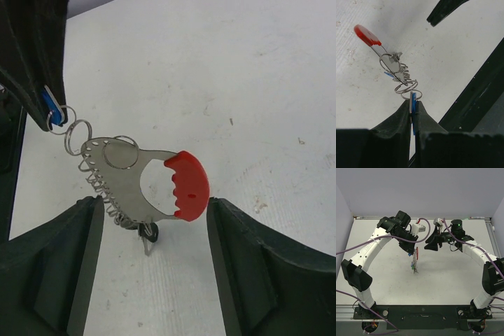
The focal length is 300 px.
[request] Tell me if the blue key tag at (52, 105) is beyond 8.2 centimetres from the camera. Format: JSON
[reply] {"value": true}
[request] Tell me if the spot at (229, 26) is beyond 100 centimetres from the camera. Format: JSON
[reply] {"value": false}
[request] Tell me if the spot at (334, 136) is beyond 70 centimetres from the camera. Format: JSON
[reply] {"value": false}
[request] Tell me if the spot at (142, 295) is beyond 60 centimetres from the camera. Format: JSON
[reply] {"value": false}
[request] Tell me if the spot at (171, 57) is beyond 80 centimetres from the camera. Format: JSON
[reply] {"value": false}
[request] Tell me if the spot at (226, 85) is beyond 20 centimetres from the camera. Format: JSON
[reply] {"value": true}
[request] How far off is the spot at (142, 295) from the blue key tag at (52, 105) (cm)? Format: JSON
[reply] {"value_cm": 25.4}
